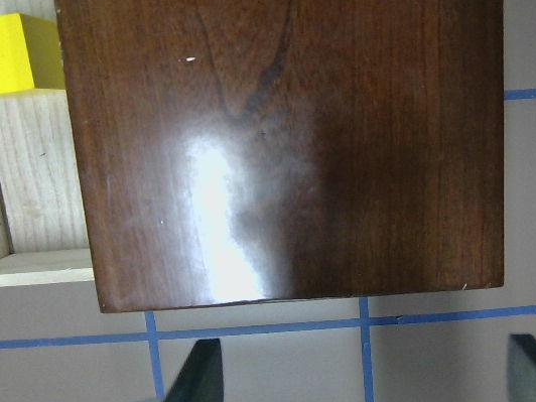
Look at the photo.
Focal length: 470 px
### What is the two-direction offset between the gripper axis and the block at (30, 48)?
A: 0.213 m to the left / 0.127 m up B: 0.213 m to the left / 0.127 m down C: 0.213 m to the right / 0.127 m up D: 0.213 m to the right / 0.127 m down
A: 0.213 m to the left / 0.127 m up

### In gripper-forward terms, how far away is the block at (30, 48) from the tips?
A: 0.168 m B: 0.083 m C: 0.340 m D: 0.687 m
A: 0.168 m

